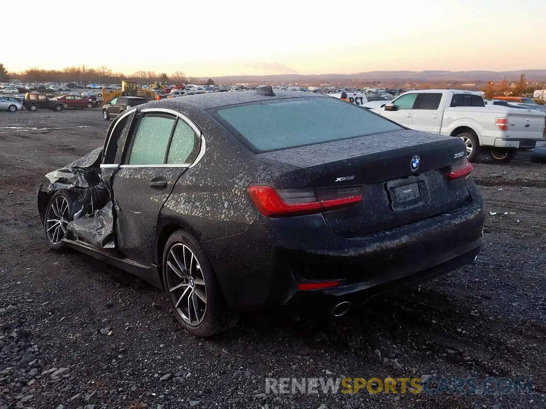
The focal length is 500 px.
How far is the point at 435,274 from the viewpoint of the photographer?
10.5ft

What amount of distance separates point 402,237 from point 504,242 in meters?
2.99

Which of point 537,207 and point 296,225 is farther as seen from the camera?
point 537,207

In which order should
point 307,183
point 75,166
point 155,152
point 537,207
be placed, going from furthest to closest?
point 537,207, point 75,166, point 155,152, point 307,183

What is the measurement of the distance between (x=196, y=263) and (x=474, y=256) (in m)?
1.93

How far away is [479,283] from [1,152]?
47.4 ft

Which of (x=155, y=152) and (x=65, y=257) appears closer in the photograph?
(x=155, y=152)

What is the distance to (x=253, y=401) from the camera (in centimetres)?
280

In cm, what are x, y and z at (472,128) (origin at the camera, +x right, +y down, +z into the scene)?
(475, -181, 1183)

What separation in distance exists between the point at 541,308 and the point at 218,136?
2717mm

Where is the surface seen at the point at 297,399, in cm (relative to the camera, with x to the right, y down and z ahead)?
(14, 110, 281)

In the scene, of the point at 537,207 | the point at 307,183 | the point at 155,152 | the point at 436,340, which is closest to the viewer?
the point at 307,183

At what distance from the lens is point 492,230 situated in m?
5.93

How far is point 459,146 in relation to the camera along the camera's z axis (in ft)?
11.4

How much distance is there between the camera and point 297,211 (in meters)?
2.80

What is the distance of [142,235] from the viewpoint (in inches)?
153

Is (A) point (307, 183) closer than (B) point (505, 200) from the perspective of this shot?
Yes

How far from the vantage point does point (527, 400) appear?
2658 mm

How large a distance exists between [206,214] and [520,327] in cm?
230

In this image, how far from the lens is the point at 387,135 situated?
3.67 metres

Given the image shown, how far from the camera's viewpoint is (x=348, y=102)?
15.3ft

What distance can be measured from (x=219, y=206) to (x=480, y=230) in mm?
1832

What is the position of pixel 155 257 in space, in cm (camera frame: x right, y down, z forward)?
(-90, 40, 379)
